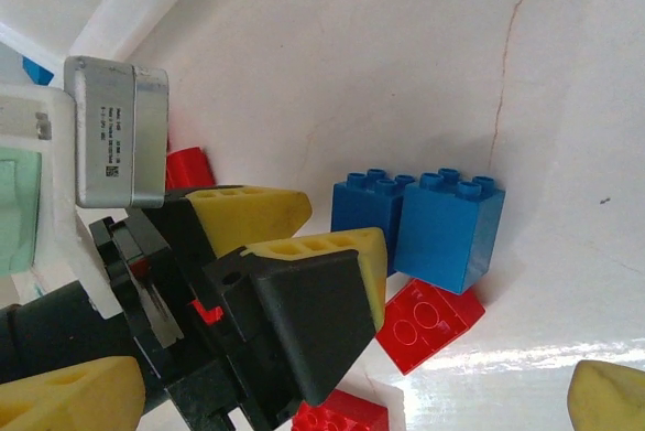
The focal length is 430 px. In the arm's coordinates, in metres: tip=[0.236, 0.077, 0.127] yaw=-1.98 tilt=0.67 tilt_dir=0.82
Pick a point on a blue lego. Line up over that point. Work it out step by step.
Blue lego: pixel (451, 214)
Spot straight below the gripper: (518, 248)
Gap right in the picture ≈ -0.018 m
Gap up in the picture ≈ 0.018 m
Picture right, in the arm's axes = (cos(yaw), sin(yaw)) = (cos(-1.98), sin(-1.98)) = (-0.398, -0.917)
Picture up, in the arm's axes = (-sin(yaw), cos(yaw)) = (0.917, -0.398)
Move = gap right * picture right + gap up * picture up = -0.018 * (-0.398, -0.917) + 0.018 * (0.917, -0.398) = (0.024, 0.009) m
Target = tip + move = (0.236, 0.077) + (0.024, 0.009) = (0.260, 0.086) m
Length of the move = sqrt(0.024^2 + 0.009^2) = 0.026 m
Lined up to begin with (within 0.02 m)? 0.026 >= 0.02, so no
